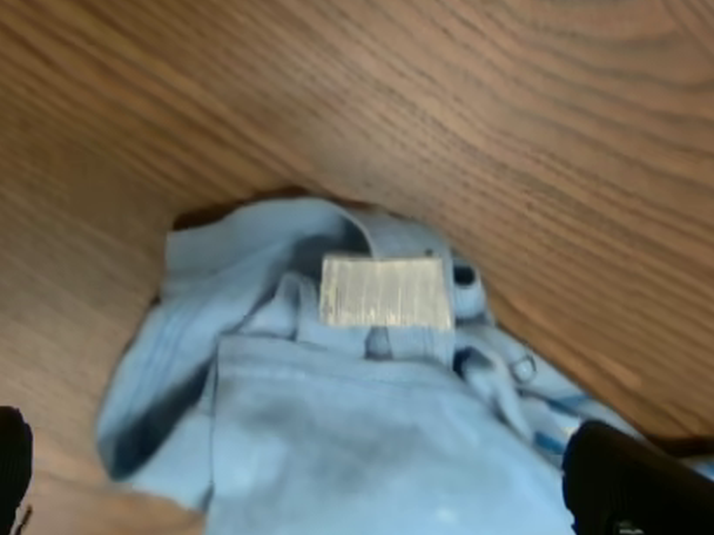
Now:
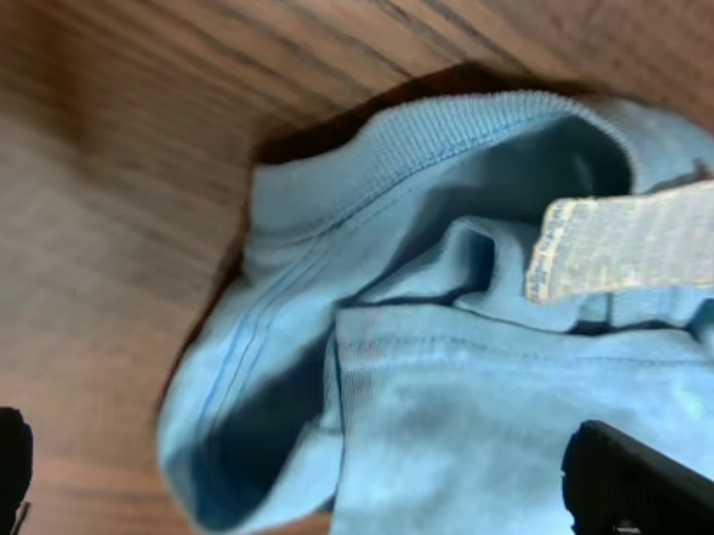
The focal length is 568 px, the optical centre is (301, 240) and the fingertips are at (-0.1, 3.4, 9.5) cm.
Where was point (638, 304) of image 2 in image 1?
[407, 341]
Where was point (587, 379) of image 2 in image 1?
[383, 398]
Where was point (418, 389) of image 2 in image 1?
[270, 395]
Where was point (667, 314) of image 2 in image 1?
[433, 353]
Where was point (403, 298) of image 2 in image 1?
[257, 329]
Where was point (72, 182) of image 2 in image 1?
[63, 234]
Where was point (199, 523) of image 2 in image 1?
[110, 480]
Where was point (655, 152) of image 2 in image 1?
[390, 239]
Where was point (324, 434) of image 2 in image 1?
[199, 413]
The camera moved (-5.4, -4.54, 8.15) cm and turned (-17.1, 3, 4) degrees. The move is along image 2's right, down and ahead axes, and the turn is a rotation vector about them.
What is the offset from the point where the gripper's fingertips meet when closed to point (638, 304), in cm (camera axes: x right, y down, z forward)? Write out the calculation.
Same point in image 1: (407, 341)
Lens distortion: small
With the camera's turn undone = (407, 341) rotated by (17.1, -3, -4) degrees = (377, 164)
Disparity in x = 377 - 638 = -261 px
Pixels from centre = 377 - 301 = 76 px
Depth = (focal length · move right - pixels from centre · move ahead) / disparity = (568 · (-5.4) - 76 · 8.15) / (-261) = (-3067.2 - 619.4) / (-261) = -3686.6 / (-261) = 14.1 cm
Right of the camera = (x - centre x) · depth / focal length = (638 - 301) · 14.1 / 568 = 8.4 cm
Down from the camera = (y - centre y) · depth / focal length = (304 - 240) · 14.1 / 568 = 1.6 cm
Offset = (right, down, depth) - fingertips = (8.4, 1.6, 14.1) - (-0.1, 3.4, 9.5) = (8.5, -1.8, 4.6) cm
Is that point where the fingertips would close? no
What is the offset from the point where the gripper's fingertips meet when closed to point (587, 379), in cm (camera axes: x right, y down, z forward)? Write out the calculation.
Same point in image 1: (383, 398)
Lens distortion: small
With the camera's turn undone = (383, 398) rotated by (17.1, -3, -4) degrees = (355, 219)
Disparity in x = 355 - 587 = -232 px
Pixels from centre = 355 - 301 = 54 px
Depth = (focal length · move right - pixels from centre · move ahead) / disparity = (568 · (-5.4) - 54 · 8.15) / (-232) = (-3067.2 - 440.1) / (-232) = -3507.3 / (-232) = 15.1 cm
Right of the camera = (x - centre x) · depth / focal length = (587 - 301) · 15.1 / 568 = 7.6 cm
Down from the camera = (y - centre y) · depth / focal length = (379 - 240) · 15.1 / 568 = 3.7 cm
Offset = (right, down, depth) - fingertips = (7.6, 3.7, 15.1) - (-0.1, 3.4, 9.5) = (7.7, 0.3, 5.6) cm
Is that point where the fingertips would close? no
